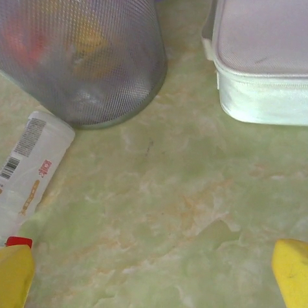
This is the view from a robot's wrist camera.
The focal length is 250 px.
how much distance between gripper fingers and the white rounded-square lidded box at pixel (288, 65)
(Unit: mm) The gap is 233 millimetres.
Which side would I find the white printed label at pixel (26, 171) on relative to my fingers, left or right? Should be left.
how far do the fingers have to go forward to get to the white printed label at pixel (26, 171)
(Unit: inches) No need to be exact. The white printed label at pixel (26, 171) is 8 inches ahead.
